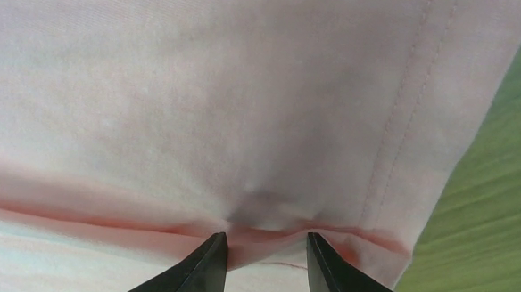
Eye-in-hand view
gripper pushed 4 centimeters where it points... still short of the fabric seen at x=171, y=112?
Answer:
nope
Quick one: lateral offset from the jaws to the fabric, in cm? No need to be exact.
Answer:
left: 3 centimeters
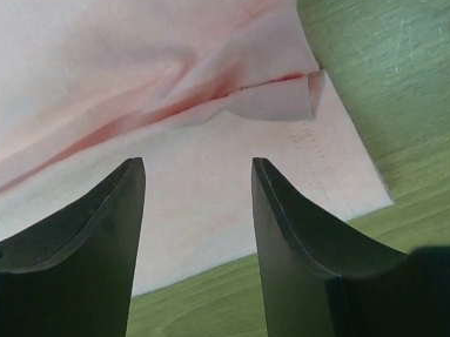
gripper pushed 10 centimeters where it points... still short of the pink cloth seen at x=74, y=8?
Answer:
nope
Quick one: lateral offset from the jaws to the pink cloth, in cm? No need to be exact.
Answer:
left: 5 centimeters
